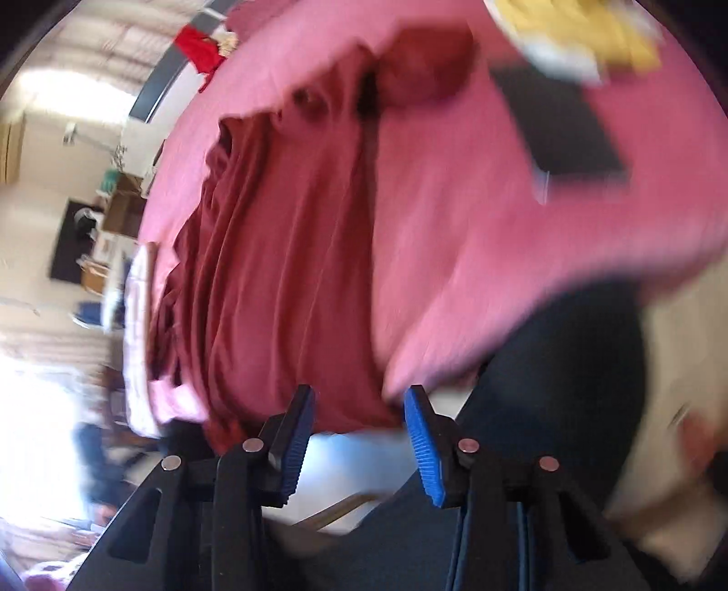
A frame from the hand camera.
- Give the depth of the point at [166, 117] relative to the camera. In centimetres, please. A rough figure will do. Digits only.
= 129
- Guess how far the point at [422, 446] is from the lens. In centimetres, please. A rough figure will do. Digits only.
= 9
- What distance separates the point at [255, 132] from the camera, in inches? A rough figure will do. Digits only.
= 13
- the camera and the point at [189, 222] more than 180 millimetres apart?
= Yes
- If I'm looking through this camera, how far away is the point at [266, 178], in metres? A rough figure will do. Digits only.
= 0.28
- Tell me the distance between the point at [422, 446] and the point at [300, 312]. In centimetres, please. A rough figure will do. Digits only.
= 18
